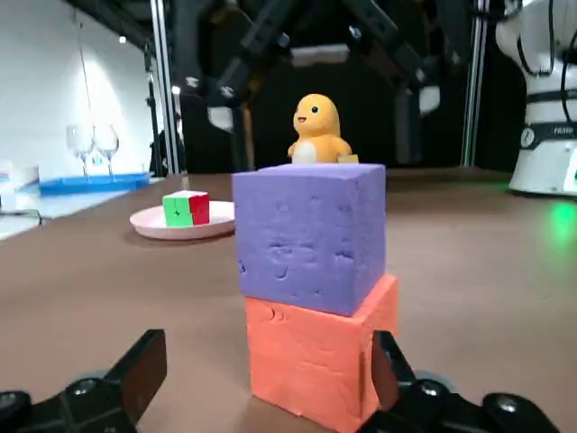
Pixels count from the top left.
1. Tell me how far into the scene the orange block at pixel x=321, y=355 sits, measured from the camera. In meters, please.
0.161 metres
2. I need to know which is nearer the camera, pixel x=332, y=116 or the purple block at pixel x=310, y=235.
the purple block at pixel x=310, y=235
3. How far is pixel x=261, y=116 from where the picture was taken, in meters?
1.323 metres
4. Depth to pixel x=533, y=310, please. In meters, please.
0.270 metres
